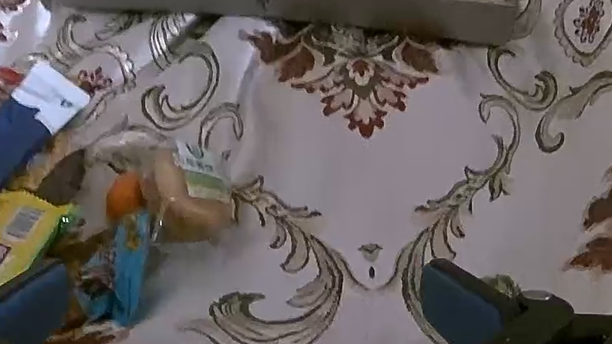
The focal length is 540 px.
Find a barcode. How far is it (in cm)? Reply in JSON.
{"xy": [21, 223], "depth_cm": 25.0}
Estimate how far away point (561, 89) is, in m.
0.32
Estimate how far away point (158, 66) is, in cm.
37.6
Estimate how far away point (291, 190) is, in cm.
30.3
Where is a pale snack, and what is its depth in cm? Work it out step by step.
Location: (185, 182)
Edges: (174, 145), (200, 240)
Span in the image = √((200 - 174)² + (240 - 145)²) = 98 px
Real span ≈ 5.0 cm
Depth = focal length × real span / span in the image = 540 × 5.0 / 98 = 27.6 cm
